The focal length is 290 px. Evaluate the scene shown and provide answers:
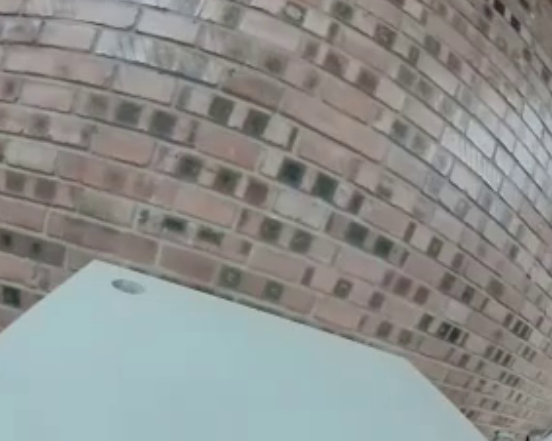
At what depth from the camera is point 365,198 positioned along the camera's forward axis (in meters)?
0.657

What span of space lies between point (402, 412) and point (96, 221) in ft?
2.138

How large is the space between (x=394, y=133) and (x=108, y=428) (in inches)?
28.26

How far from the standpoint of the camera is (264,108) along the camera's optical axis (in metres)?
0.583

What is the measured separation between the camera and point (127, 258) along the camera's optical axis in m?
0.535

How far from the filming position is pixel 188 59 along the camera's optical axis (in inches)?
21.15

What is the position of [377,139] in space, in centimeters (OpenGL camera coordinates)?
(21.4, 17.5, -65.0)

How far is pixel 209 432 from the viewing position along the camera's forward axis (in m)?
0.206

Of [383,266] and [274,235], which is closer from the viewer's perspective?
[274,235]

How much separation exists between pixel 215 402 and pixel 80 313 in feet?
0.680

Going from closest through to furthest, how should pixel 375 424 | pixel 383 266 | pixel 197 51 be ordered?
1. pixel 375 424
2. pixel 197 51
3. pixel 383 266

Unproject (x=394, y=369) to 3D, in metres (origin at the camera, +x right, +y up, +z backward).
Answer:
(0.285, -0.319, -0.605)

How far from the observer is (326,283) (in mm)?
655

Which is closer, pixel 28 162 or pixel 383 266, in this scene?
pixel 28 162

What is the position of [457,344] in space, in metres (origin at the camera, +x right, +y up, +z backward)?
(0.562, -0.332, -0.793)

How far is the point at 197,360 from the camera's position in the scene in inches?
12.45

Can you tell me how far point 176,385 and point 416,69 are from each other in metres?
0.776

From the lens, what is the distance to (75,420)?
5.91 inches

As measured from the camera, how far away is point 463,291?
30.22 inches

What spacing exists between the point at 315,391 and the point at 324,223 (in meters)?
0.359

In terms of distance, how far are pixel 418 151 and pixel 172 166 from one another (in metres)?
0.528

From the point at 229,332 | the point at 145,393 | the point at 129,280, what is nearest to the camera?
the point at 145,393

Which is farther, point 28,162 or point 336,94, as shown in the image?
point 336,94
